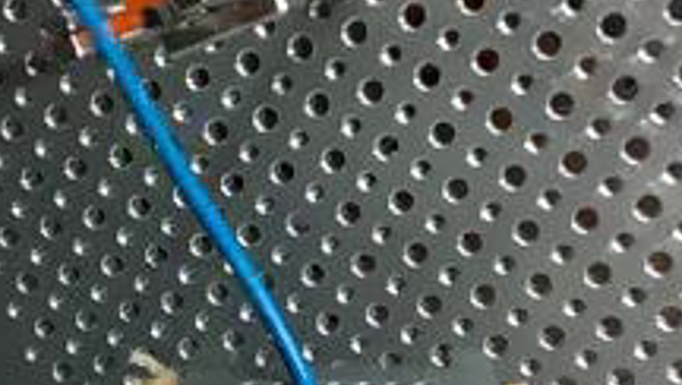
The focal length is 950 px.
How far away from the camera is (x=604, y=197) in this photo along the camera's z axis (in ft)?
1.06

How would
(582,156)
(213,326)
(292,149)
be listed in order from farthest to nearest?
(213,326) > (292,149) > (582,156)

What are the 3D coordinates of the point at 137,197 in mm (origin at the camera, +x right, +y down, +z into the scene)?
(-78, 2, 362)

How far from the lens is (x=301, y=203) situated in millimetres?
347

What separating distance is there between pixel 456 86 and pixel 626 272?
87mm

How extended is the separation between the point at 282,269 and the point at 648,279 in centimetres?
13.1

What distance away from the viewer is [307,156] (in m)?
0.34

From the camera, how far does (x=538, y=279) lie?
0.34m

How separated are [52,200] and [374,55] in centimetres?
14.0

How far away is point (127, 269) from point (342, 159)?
9.8cm

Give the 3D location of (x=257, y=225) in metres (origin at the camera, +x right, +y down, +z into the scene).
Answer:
(-0.031, 0.012, 0.354)

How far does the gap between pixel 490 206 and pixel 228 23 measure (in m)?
0.16

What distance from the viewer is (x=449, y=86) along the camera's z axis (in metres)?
0.33

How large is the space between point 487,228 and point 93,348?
16.9cm

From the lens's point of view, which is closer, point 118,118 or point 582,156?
point 582,156

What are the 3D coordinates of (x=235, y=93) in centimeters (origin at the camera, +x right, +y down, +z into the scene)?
(-3.8, -3.6, 34.7)

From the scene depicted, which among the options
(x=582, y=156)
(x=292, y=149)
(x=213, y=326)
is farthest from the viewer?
(x=213, y=326)

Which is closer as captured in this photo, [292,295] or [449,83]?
[449,83]

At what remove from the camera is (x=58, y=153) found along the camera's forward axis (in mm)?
364

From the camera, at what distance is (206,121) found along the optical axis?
348 mm

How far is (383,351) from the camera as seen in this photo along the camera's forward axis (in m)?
0.35

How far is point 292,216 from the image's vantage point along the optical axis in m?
0.35

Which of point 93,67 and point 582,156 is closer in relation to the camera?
point 582,156
